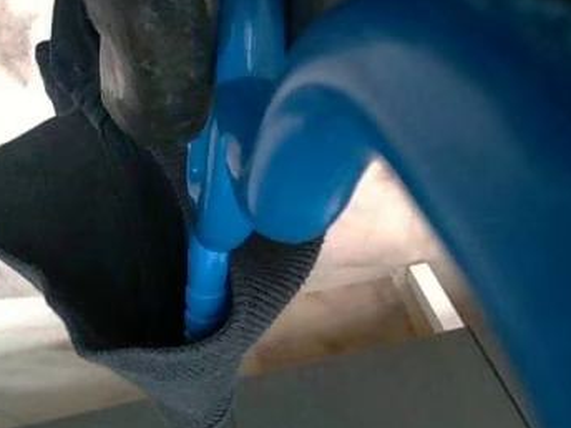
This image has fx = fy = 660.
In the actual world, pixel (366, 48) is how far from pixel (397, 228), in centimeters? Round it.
Somewhere around 117 centimeters.

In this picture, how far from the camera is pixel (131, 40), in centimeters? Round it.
Around 7 centimeters.

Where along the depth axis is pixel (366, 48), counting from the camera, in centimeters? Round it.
Approximately 6 centimeters.

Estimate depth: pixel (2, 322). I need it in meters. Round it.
1.11 meters or so.

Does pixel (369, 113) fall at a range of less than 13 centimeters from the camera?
Yes

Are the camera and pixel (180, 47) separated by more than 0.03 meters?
Yes

